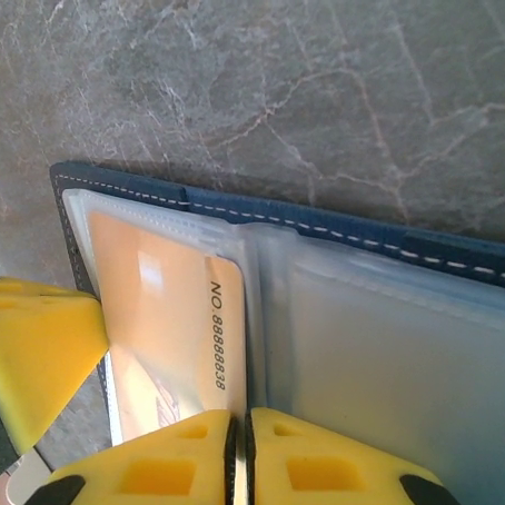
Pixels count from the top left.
Operator: Measure the gap from the fingertips to the tan-orange credit card at (171, 297). Report lengths in mm.
Robot: Something like 32 mm.
